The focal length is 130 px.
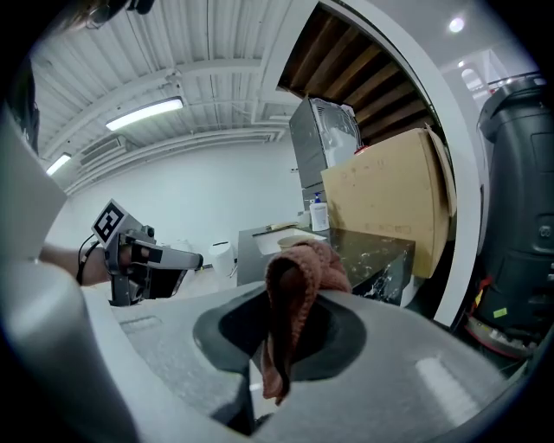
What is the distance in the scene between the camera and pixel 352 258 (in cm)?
31.6

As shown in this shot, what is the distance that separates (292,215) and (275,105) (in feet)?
7.304

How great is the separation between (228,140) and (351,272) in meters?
2.973

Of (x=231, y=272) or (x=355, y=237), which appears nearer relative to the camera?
(x=355, y=237)

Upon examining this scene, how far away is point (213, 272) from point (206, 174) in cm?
196.6

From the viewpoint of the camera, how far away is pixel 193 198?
7.695 feet

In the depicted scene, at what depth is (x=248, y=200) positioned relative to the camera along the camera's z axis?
2.663 meters

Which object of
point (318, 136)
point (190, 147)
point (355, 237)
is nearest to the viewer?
point (355, 237)

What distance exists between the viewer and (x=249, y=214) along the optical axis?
2679 millimetres

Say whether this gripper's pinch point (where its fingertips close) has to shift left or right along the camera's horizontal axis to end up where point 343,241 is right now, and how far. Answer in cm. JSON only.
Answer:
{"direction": "right", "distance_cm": 23.9}

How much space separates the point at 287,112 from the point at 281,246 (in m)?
2.676

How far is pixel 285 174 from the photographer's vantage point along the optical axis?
2886 millimetres

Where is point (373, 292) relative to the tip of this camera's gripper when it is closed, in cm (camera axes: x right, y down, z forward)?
(21.4, 11.2, 12.6)

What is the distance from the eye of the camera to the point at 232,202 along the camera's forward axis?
2.573 m

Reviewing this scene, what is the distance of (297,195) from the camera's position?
117.55 inches

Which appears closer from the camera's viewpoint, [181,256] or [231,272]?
[181,256]

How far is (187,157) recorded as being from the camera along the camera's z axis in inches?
89.16

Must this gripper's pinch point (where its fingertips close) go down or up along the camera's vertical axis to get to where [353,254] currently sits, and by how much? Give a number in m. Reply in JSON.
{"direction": "down", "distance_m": 0.049}

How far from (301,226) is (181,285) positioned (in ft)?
7.904

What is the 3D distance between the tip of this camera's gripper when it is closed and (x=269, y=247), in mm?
465

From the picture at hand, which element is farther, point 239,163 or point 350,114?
point 239,163

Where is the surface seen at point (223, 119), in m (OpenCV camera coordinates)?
(-1.109, -1.949, 2.116)

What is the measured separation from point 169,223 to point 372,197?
10.330ft

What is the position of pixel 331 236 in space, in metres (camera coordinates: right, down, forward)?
(0.226, 0.079, 0.548)

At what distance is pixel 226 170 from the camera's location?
8.254ft

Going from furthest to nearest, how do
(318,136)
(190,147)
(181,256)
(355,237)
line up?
(190,147) > (318,136) > (355,237) > (181,256)

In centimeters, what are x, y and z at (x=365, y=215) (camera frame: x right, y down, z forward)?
(36.3, -1.2, 50.0)
